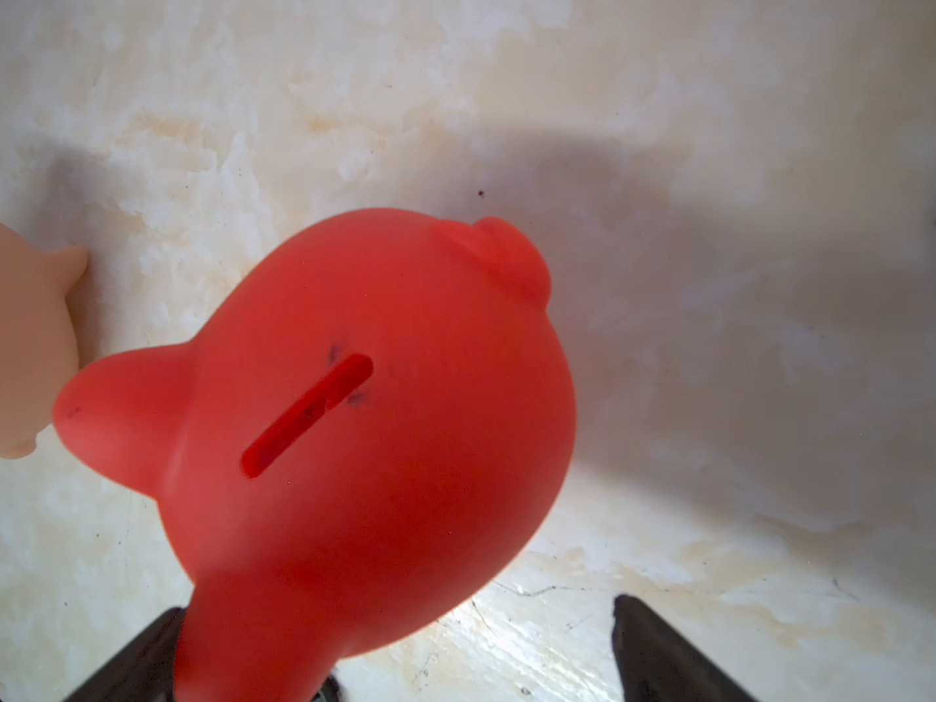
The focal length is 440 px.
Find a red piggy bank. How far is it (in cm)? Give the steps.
Position in the image: (343, 444)
Endpoints: (234, 290), (440, 615)
Size in the image = sqrt((440 - 234)^2 + (615 - 290)^2) = 385 px
True size: about 7.9 cm
Depth = focal length * true size / size in the image = 440 * 7.9 / 385 = 9.0 cm
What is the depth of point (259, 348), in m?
0.089
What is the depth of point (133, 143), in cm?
24.3
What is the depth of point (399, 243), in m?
0.095
